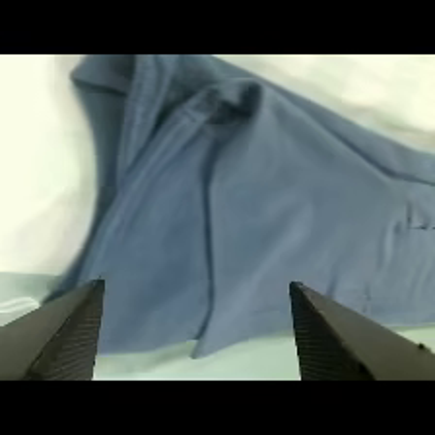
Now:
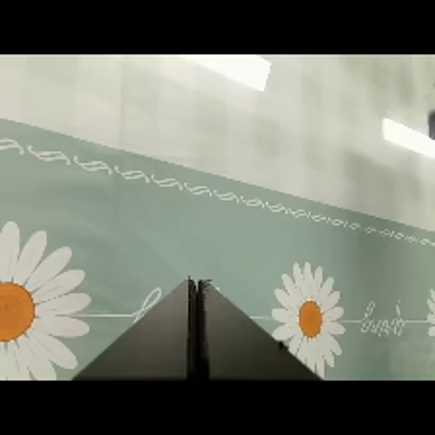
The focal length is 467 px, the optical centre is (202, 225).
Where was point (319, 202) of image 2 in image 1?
out of view
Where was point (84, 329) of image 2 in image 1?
out of view
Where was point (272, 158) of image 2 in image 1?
out of view
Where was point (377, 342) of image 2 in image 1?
out of view
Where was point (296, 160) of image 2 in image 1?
out of view
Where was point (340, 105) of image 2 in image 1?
out of view
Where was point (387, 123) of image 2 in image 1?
out of view
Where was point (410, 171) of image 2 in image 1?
out of view
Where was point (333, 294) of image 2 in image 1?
out of view
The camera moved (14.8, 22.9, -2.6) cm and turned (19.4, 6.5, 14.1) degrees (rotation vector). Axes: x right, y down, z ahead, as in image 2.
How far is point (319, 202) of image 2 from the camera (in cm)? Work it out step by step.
Same point in image 1: out of view, so can't triangulate
Depth by eye: about 54.6 cm
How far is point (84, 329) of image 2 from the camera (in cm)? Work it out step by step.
Same point in image 1: out of view, so can't triangulate
Depth by eye: about 34.4 cm
